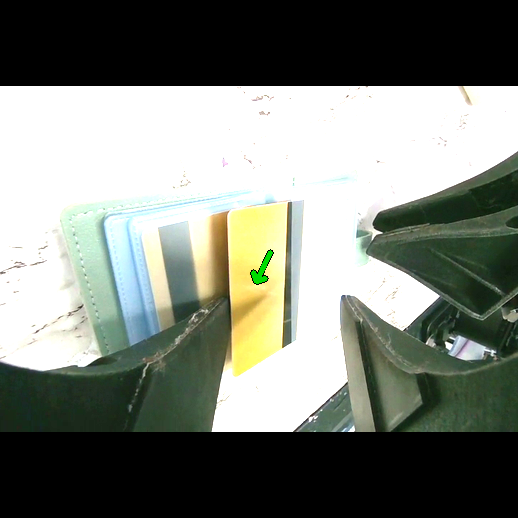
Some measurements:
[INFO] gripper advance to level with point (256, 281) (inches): 0.3
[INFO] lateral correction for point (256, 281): left
